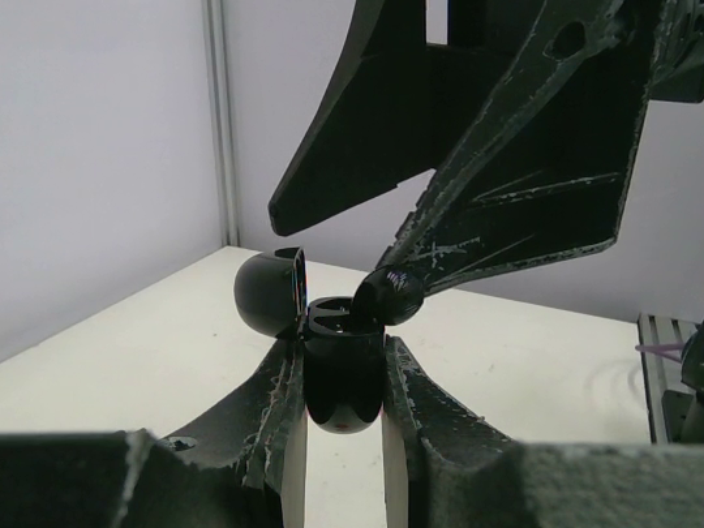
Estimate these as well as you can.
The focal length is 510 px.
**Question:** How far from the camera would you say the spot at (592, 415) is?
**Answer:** about 0.530 metres

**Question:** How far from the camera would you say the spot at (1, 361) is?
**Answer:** about 0.620 metres

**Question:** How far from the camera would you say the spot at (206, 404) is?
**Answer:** about 0.533 metres

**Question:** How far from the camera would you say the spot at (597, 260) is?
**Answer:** about 0.751 metres

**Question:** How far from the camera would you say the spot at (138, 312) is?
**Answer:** about 0.721 metres

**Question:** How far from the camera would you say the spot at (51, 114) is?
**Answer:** about 0.635 metres

